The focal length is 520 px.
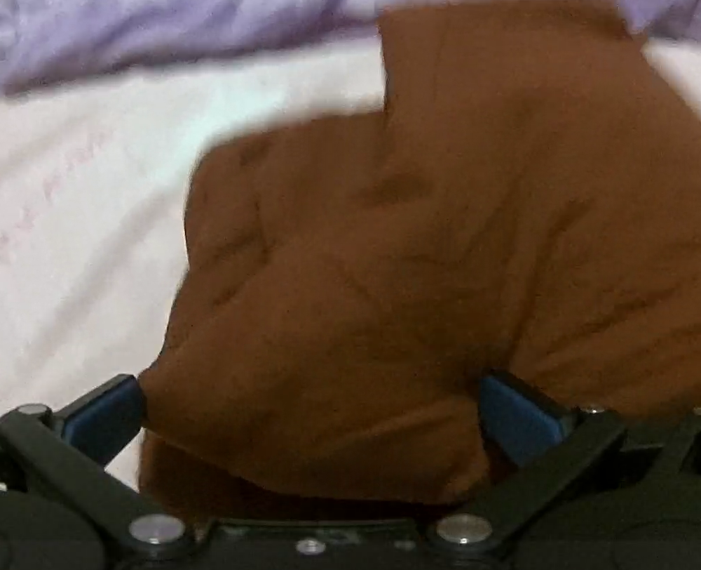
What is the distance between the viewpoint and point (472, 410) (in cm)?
14.6

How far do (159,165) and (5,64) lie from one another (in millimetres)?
307

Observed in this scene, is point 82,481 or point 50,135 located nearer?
point 82,481

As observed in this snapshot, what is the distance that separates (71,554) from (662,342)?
0.16m

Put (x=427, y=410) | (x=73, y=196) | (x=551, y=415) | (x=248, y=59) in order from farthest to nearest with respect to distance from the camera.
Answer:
1. (x=248, y=59)
2. (x=73, y=196)
3. (x=427, y=410)
4. (x=551, y=415)

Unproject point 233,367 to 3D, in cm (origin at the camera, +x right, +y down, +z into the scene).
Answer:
(-3.3, 2.4, 14.7)

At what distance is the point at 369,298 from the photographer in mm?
152

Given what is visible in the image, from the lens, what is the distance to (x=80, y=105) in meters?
0.43

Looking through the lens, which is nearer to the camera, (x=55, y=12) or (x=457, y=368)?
(x=457, y=368)

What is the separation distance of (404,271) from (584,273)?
6.0 centimetres

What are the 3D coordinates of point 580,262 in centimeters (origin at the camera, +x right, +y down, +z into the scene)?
(7.5, -0.6, 15.9)

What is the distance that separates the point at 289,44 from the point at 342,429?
1.409 feet

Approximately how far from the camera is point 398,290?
0.501 ft

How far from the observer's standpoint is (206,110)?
40.8 cm

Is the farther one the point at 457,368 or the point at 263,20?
the point at 263,20

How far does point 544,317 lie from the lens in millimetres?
157

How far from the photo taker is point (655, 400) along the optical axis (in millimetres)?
136

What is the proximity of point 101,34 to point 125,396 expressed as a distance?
0.46m

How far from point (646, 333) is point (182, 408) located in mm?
144

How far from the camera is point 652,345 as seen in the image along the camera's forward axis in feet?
0.47

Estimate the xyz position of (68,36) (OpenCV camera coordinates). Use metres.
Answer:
(-0.292, -0.257, 0.442)

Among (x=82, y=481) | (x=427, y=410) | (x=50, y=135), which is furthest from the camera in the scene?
(x=50, y=135)

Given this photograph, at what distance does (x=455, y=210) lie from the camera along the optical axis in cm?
16.3
